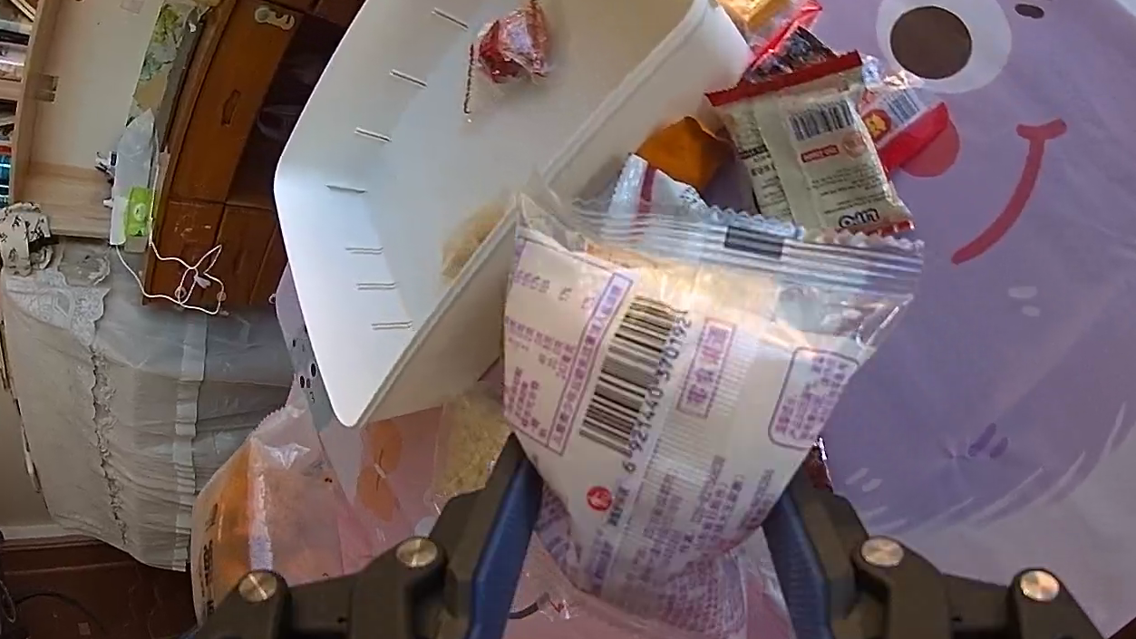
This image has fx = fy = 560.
Along the camera's viewing axis, the barcode at [636, 346] is 8.6 cm out.
The physical length of the barcode at [636, 346] comes to roughly 2.5 cm.
The picture puts the white bin at [384, 166] at a depth of 40.9 cm.
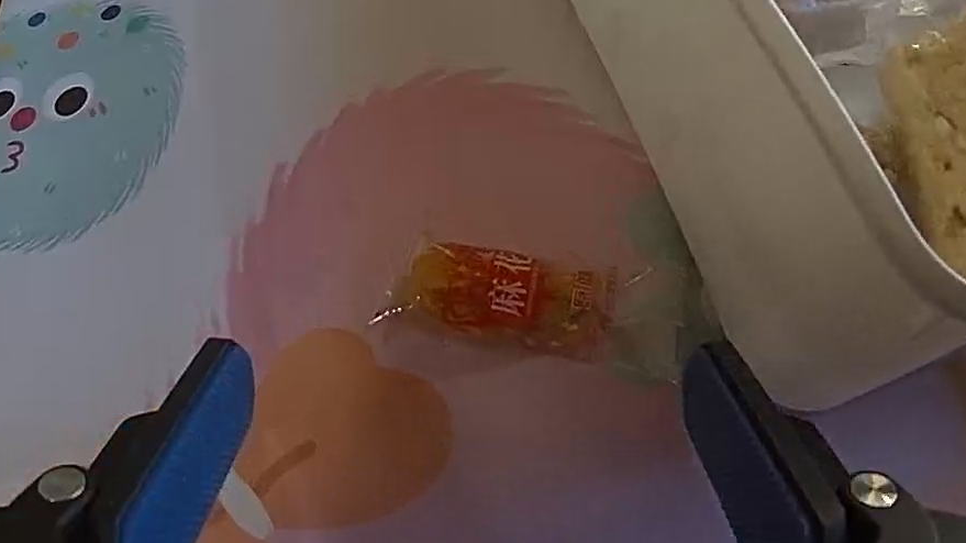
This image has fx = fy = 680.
Along the camera's viewing axis, the orange-wrapped candy at [491, 294] is 15.6 cm out.
The physical length of the orange-wrapped candy at [491, 294] comes to roughly 5.2 cm.
The picture puts the white bin at [821, 274] at a depth of 11.2 cm.
